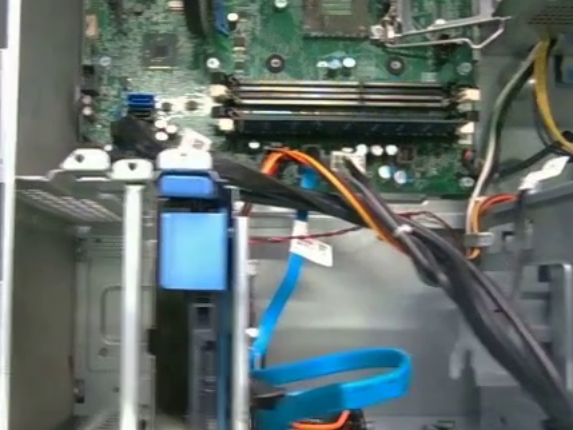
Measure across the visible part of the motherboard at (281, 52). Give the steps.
True span ≈ 24.3 cm
Edge pixels: (84, 42), (475, 63)
Span in the image = √((475 − 84)² + (63 − 42)²) = 392 px
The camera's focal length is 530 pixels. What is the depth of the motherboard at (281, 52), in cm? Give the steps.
Depth = focal length × true span ÷ span in the image = 530 × 24.3 ÷ 392 = 32.9 cm
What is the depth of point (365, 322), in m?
0.339
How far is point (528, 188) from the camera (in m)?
0.262
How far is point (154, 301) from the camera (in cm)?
18.4
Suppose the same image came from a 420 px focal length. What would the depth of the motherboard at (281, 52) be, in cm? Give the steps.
Depth = focal length × true span ÷ span in the image = 420 × 24.3 ÷ 392 = 26.0 cm
